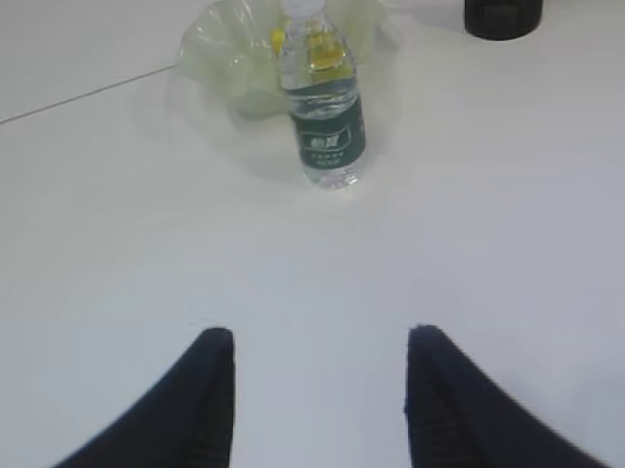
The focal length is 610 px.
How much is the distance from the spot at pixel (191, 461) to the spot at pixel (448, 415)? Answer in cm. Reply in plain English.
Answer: Looks like 3.7 centimetres.
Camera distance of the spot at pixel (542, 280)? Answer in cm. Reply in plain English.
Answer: Its depth is about 43.8 centimetres.
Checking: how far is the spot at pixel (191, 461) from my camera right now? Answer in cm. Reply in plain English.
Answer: The camera is 8.8 centimetres from the spot at pixel (191, 461).
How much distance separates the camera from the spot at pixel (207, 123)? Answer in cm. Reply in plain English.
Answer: I'd say 63.1 centimetres.
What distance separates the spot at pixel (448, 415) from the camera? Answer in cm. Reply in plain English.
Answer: Looks like 9.0 centimetres.
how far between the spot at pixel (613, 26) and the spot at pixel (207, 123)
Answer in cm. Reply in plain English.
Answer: roughly 42.7 centimetres
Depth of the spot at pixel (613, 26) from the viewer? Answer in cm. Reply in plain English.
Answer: The depth is 62.0 centimetres.
